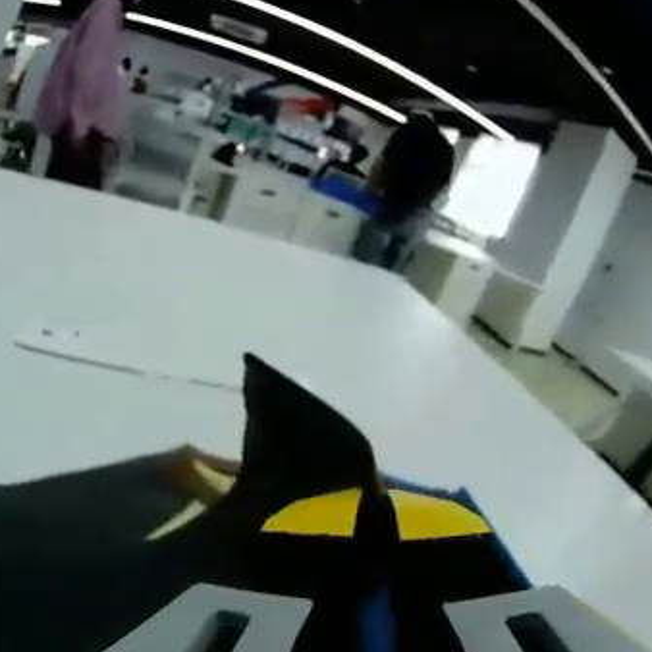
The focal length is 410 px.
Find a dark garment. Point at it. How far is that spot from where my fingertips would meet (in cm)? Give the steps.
Where the fingertips would meet: at (366, 475), depth ≈ 12.4 cm
Dark garment: at (419, 159), depth ≈ 219.3 cm
Ahead = object depth − fingertip depth = 219.3 − 12.4 = 206.9 cm
Right of the fingertips ≈ 26.0 cm
Down from the fingertips ≈ -95.3 cm
Total distance = √(ahead² + right² + down²) = √(206.9² + 26.0² + (-95.3)²) = 229.3 cm
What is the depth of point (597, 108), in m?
3.31
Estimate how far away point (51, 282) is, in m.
0.35
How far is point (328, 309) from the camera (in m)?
0.64
